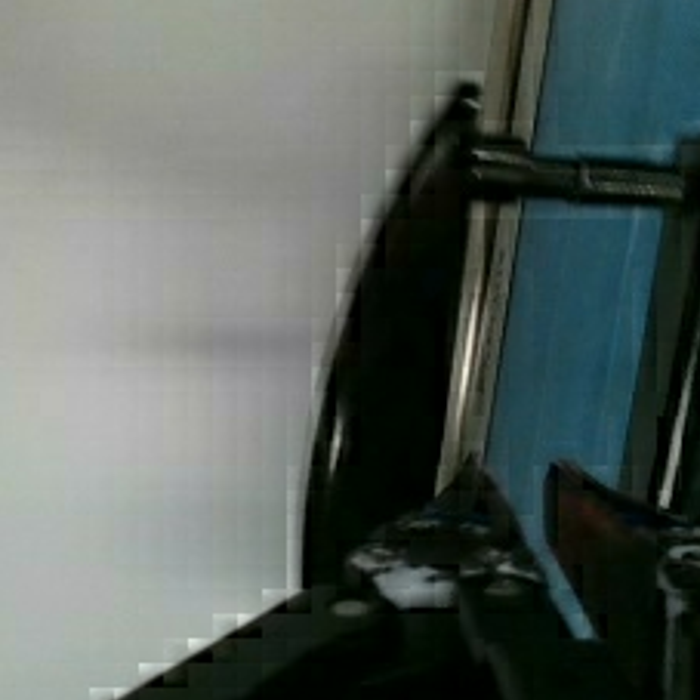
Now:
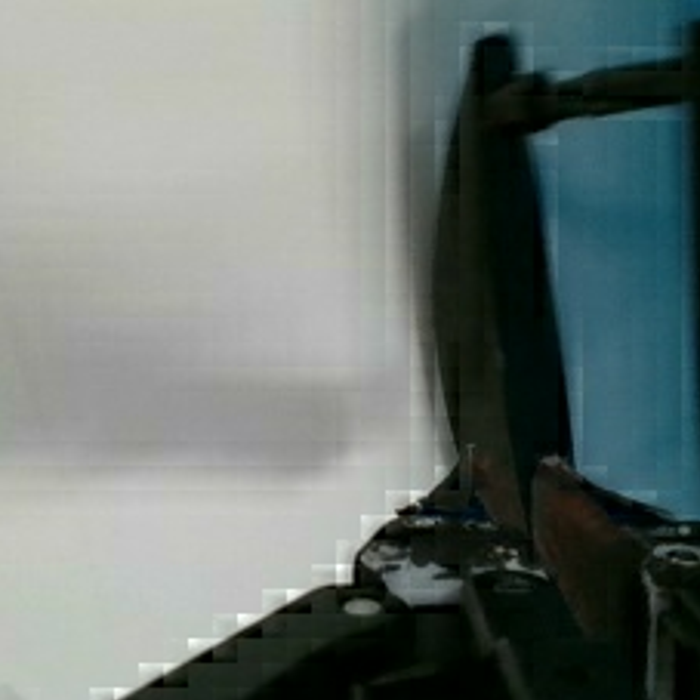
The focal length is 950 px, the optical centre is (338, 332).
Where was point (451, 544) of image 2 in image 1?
on the gripper
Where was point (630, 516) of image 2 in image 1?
on the gripper
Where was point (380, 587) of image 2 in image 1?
on the gripper
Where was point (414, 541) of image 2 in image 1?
on the gripper
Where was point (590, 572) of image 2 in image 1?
on the gripper
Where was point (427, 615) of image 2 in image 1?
on the gripper
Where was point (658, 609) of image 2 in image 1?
on the gripper
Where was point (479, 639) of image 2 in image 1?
on the gripper
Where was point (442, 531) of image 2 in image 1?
on the gripper
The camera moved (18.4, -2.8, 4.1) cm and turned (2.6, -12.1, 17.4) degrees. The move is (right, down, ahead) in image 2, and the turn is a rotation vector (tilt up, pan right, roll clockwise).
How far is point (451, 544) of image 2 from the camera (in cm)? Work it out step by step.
In image 1: it moves with the camera, so can't triangulate
Depth by eye ≈ 13.2 cm
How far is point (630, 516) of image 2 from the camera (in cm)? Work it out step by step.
In image 1: it moves with the camera, so can't triangulate
Depth by eye ≈ 14.0 cm
